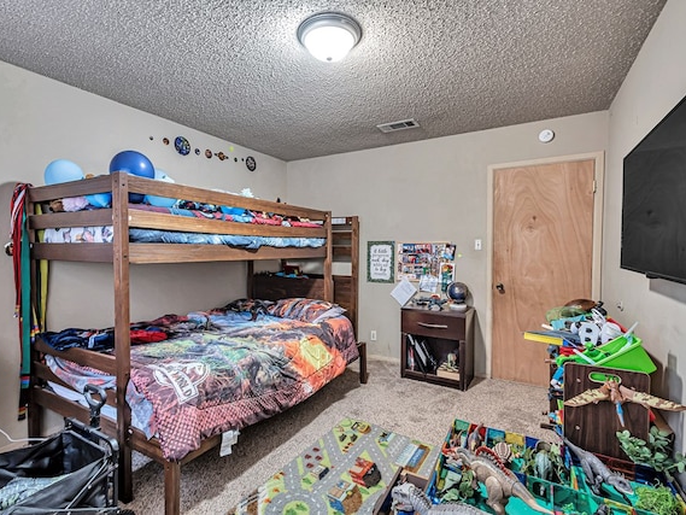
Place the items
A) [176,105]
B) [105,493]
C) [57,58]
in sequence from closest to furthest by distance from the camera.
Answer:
[105,493] → [57,58] → [176,105]

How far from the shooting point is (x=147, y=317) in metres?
2.95

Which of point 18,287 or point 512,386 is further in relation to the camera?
point 512,386

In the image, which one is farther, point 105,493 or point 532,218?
point 532,218

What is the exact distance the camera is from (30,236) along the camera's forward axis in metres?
2.18

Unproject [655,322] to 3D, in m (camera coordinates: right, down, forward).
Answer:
(1.51, 0.31, 1.72)

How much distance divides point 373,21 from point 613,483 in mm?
2220

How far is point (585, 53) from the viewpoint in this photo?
83.8 inches

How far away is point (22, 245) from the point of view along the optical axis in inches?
84.1

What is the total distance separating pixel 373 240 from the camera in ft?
13.4

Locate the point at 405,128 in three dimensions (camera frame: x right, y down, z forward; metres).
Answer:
(0.60, -1.25, 3.37)

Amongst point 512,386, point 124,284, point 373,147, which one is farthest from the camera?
point 373,147

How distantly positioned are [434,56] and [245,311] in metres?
2.62

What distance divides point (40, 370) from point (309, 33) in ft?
8.53

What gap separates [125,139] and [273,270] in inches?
85.1

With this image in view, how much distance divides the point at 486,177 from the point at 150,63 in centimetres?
299

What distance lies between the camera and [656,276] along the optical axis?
1442mm

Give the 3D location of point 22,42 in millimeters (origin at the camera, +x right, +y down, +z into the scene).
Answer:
(-1855, -1241, 1932)

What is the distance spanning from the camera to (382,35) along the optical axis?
1916mm

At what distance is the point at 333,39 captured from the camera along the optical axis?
5.98 ft

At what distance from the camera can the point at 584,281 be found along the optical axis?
3114 mm

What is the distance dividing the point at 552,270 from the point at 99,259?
3518 mm
